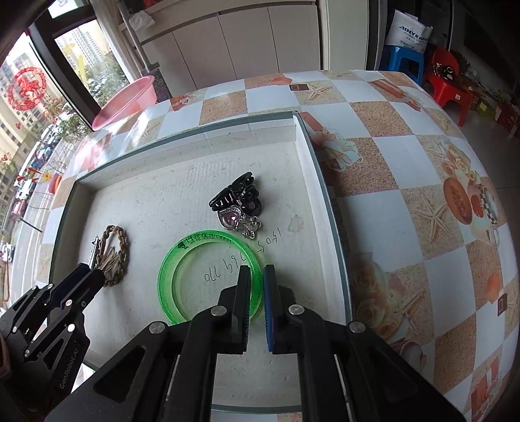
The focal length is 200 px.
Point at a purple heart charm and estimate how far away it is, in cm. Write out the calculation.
Position in the image: (232, 219)
Edge pixels: (227, 229), (230, 206)
Size in the image = √((230 − 227)² + (229 − 206)²) = 23 px
Real size ≈ 1.7 cm
Distance from the camera = focal length × real size ÷ size in the image = 200 × 1.7 ÷ 23 = 14.8 cm
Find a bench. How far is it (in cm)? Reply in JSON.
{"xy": [406, 162], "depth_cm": 14.8}
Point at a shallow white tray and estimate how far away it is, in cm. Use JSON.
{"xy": [146, 195], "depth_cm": 18.3}
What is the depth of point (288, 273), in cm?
13.0
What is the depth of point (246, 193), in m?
0.143
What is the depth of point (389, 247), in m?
0.124
